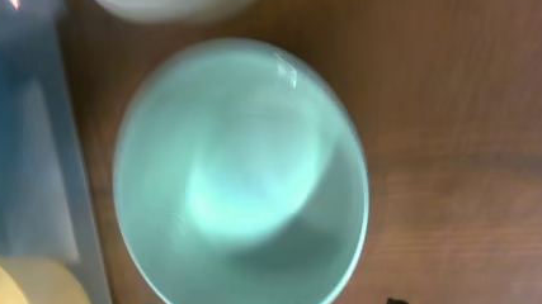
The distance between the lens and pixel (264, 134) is 21.0 cm.
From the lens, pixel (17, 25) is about 29.3 cm away.
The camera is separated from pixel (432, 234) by 18.0 cm.
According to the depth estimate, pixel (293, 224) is 20.6 cm from the camera.
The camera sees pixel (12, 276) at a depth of 21.9 cm.
